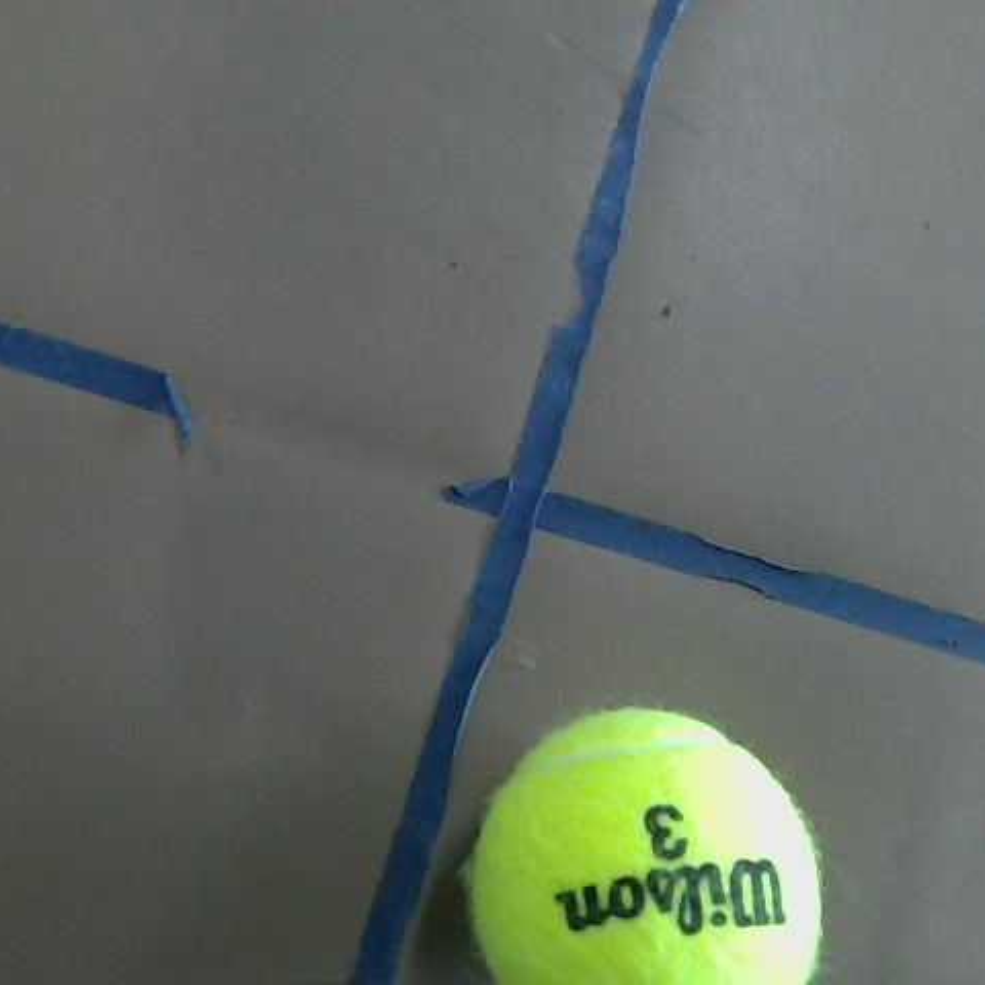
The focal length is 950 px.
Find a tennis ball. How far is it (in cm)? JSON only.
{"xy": [645, 856], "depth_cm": 16.6}
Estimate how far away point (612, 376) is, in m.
0.240
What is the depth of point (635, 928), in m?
0.162
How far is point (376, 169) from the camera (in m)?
0.241
